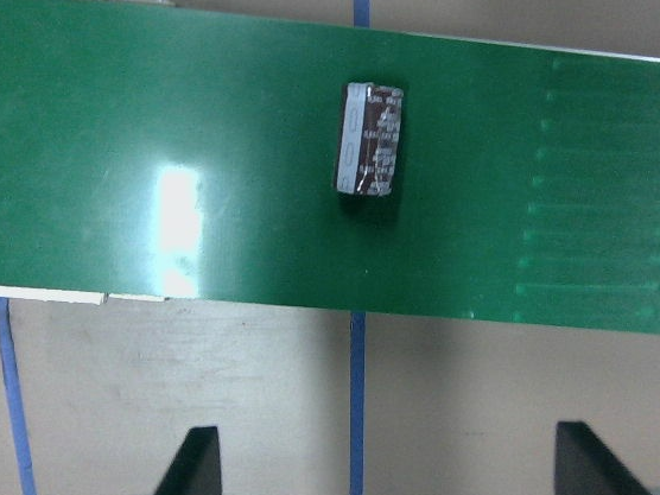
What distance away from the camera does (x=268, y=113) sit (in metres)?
0.284

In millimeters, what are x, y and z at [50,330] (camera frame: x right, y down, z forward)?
(-192, 57, 381)

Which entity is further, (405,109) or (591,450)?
(405,109)

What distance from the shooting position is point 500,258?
30.6cm

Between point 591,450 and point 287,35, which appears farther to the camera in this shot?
point 287,35

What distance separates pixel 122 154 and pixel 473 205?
18.8 centimetres

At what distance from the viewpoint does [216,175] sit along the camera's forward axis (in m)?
0.290

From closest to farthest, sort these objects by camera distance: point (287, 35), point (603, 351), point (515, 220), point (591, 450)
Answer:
1. point (591, 450)
2. point (287, 35)
3. point (515, 220)
4. point (603, 351)

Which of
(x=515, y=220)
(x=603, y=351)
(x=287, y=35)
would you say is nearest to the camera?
(x=287, y=35)

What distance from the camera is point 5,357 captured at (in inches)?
15.18

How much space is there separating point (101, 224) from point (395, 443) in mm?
256

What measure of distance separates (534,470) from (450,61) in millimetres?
310

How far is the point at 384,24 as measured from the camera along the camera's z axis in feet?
1.100

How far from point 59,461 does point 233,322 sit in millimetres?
167

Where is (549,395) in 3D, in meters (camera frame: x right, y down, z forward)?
(0.159, 0.108, 0.398)

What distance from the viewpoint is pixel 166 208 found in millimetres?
294

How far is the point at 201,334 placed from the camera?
38.4cm

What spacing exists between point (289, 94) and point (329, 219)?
69mm

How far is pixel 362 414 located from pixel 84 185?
0.796ft

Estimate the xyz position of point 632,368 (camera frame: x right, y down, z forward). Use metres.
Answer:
(0.219, 0.088, 0.394)

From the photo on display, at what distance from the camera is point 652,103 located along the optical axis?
0.946ft

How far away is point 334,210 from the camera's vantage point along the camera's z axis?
0.297 meters

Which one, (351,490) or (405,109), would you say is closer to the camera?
(405,109)
